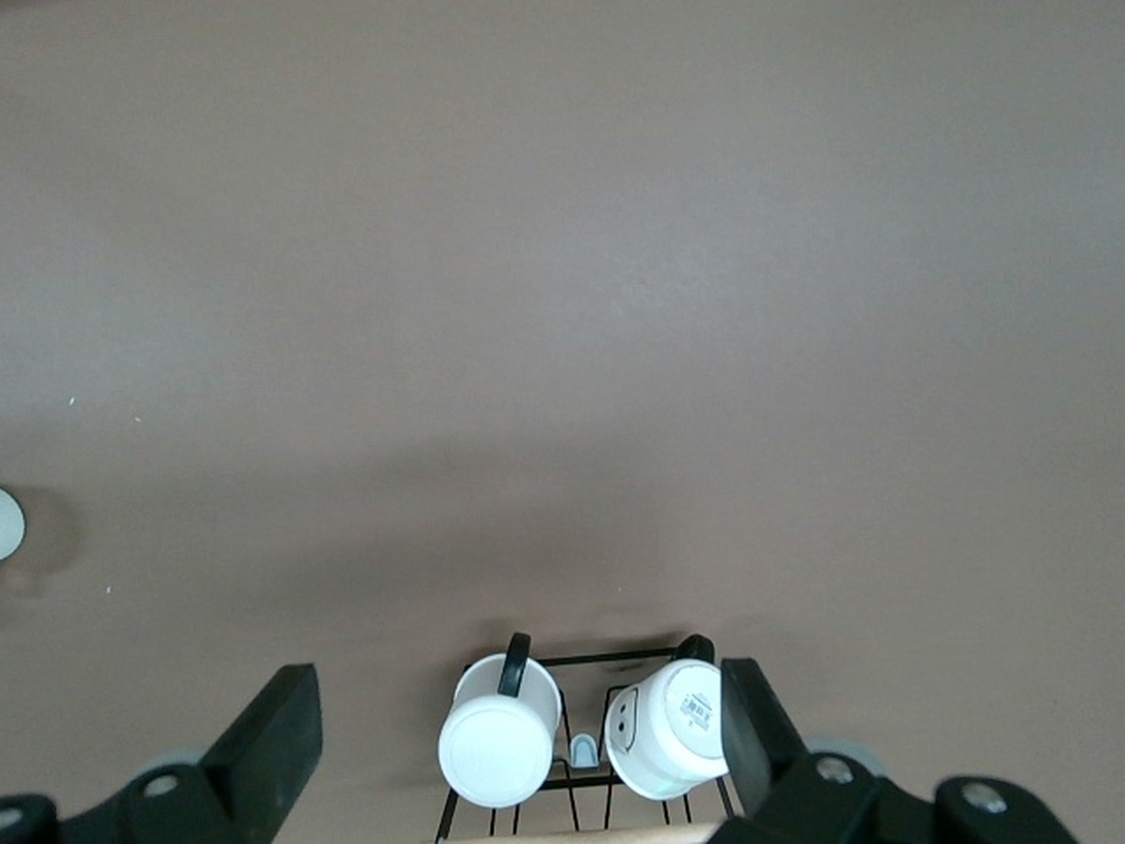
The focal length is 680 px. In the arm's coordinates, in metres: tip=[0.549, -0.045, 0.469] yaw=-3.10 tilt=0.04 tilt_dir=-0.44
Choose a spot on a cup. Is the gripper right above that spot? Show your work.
Cup: pixel (498, 734)
Where the gripper would land: (566, 438)
Offset right in the image ≈ -0.050 m
Offset up in the image ≈ -0.207 m
Image right, in the arm's axes = (cos(yaw), sin(yaw)) = (cos(-3.10), sin(-3.10)) = (-0.999, -0.042)
Image up, in the arm's axes = (-sin(yaw), cos(yaw)) = (0.042, -0.999)
Move = offset right × image right + offset up × image up = -0.050 × (-0.999, -0.042) + (-0.207) × (0.042, -0.999) = (0.041, 0.209) m
Target = tip + move = (0.549, -0.045) + (0.041, 0.209) = (0.590, 0.164) m
Distance to move = √(0.041² + 0.209²) = 0.213 m
Lined up (within 0.02 m)? 0.213 ≥ 0.02, so no
